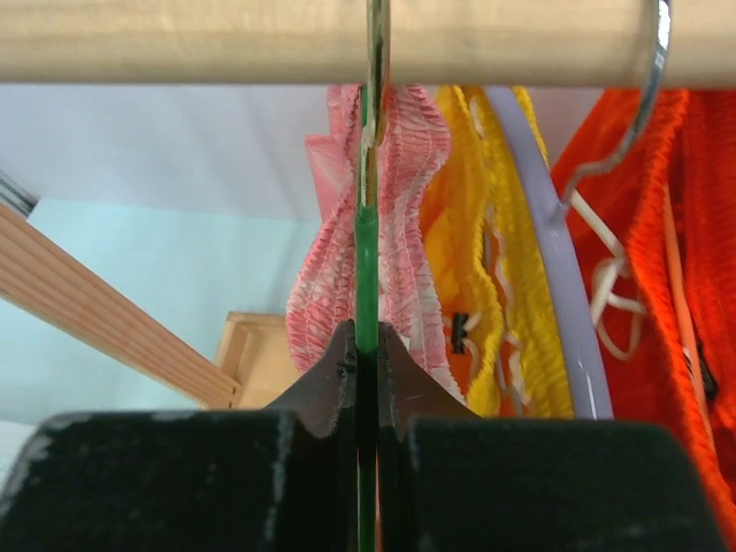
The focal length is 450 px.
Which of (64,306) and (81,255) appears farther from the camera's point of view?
(81,255)

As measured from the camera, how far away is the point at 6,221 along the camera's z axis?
276 millimetres

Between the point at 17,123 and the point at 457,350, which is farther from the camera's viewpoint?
the point at 17,123

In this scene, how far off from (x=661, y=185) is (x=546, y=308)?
90 mm

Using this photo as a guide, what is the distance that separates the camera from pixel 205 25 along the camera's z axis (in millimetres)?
107

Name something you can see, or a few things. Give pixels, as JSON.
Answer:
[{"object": "pale lavender hanger", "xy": [552, 230]}, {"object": "green hanger", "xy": [365, 259]}]

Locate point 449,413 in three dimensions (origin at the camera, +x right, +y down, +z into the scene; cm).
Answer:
(1.3, 2.3, 7.6)

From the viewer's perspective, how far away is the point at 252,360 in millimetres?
667

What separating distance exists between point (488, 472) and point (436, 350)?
13.1 centimetres

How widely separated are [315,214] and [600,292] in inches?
22.99

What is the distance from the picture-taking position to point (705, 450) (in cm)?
16.9

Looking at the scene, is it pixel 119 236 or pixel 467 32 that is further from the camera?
pixel 119 236

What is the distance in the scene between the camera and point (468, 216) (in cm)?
26.2

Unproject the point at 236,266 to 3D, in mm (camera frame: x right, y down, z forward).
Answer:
(-231, -21, 759)

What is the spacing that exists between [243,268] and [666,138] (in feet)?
2.105

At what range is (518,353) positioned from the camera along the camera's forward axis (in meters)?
0.237

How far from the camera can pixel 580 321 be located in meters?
0.149

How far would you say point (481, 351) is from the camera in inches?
8.88
